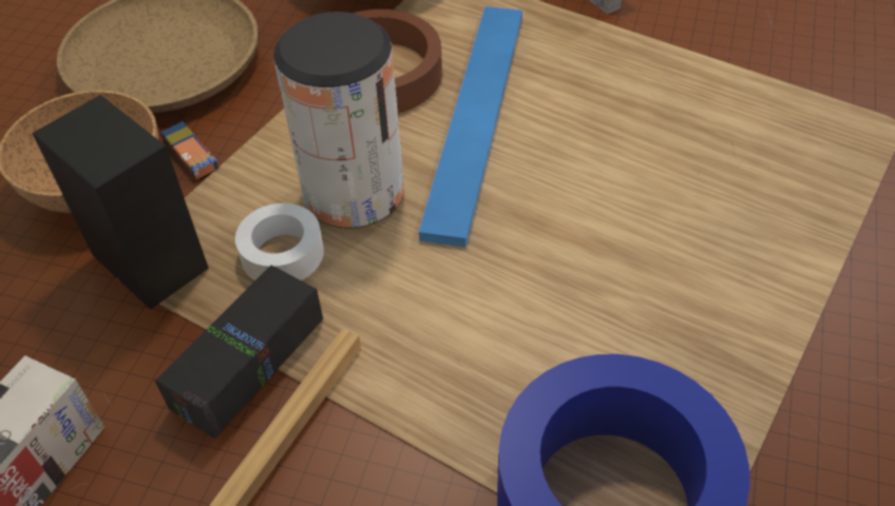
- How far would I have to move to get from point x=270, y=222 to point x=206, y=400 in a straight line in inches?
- 5.5 inches
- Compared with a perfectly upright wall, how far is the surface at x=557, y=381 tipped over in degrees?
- 90 degrees
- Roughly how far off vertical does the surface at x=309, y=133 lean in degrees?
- 0 degrees
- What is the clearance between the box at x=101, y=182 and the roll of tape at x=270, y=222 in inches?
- 0.8 inches
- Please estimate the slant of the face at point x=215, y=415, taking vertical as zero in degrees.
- 0 degrees
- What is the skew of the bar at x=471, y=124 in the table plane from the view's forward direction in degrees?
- 13 degrees
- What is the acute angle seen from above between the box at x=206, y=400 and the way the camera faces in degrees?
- 35 degrees
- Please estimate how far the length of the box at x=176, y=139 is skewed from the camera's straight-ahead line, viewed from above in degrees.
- 36 degrees
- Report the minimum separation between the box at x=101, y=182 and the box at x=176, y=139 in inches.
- 1.7 inches
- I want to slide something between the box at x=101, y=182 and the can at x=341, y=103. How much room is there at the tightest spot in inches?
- 2.8 inches
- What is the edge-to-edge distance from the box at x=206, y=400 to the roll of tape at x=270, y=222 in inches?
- 0.3 inches
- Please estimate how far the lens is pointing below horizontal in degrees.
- 50 degrees
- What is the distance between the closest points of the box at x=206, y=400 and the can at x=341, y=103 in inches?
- 2.3 inches
